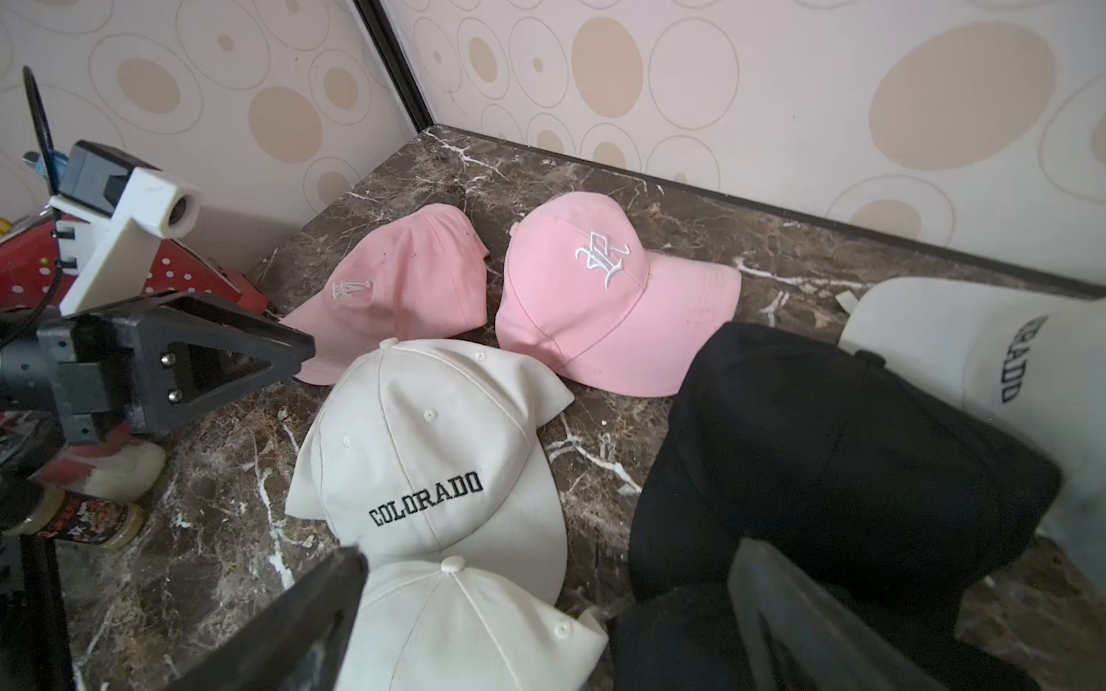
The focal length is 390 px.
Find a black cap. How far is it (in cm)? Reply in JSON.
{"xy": [812, 456], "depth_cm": 20.7}
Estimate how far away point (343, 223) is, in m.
0.614
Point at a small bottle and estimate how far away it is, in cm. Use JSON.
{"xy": [98, 528], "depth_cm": 35.8}
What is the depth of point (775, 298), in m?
0.363
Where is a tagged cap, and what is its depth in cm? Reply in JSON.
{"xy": [424, 476], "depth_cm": 26.4}
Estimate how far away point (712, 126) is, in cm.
44.8
